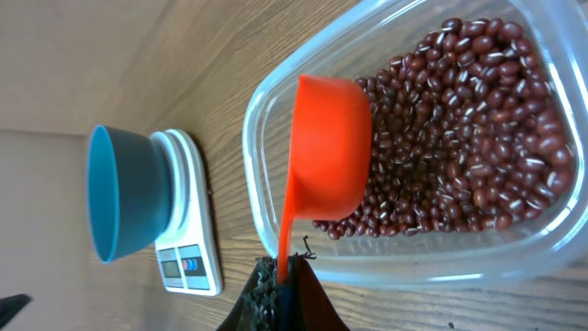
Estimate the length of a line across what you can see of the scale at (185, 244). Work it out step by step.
Actual size: about 21.2 cm
Opposite edges: (166, 129), (193, 294)
Size in the image = sqrt((193 - 166)^2 + (294 - 129)^2) = 167 px
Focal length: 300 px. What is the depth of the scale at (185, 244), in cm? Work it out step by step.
Distance from the camera = focal length * actual size / size in the image = 300 * 21.2 / 167 = 38.1 cm
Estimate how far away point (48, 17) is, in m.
0.462
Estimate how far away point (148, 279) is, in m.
0.541
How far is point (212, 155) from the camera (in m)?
0.365
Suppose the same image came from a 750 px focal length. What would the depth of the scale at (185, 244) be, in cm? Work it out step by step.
Distance from the camera = focal length * actual size / size in the image = 750 * 21.2 / 167 = 95.2 cm
